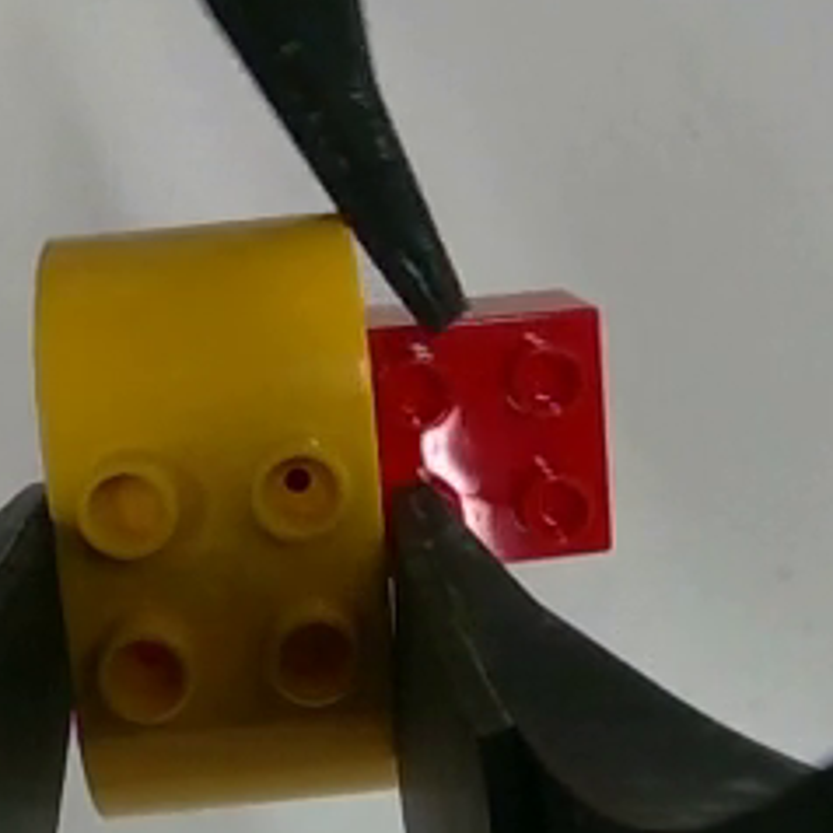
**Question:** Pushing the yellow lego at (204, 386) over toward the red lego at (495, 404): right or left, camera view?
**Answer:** Right

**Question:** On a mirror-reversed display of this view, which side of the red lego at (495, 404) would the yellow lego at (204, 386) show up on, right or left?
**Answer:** Right

